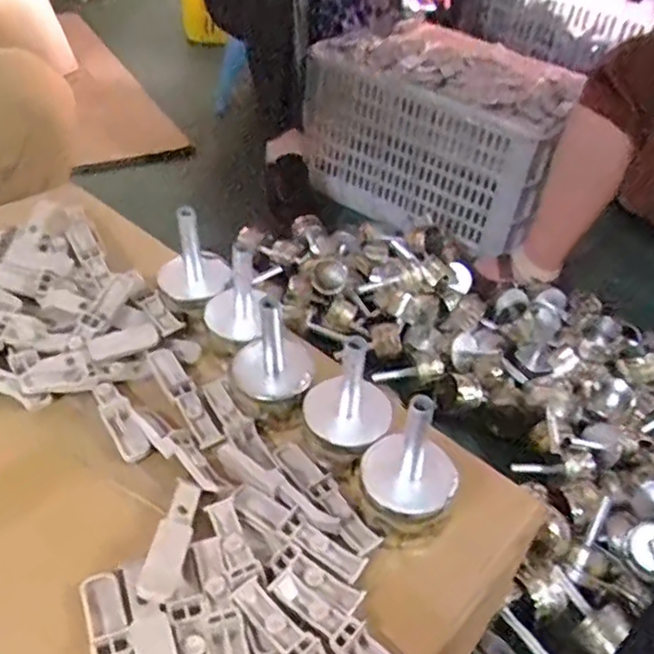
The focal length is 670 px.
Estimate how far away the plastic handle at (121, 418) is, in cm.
48.9
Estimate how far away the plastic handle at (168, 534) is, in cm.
41.0
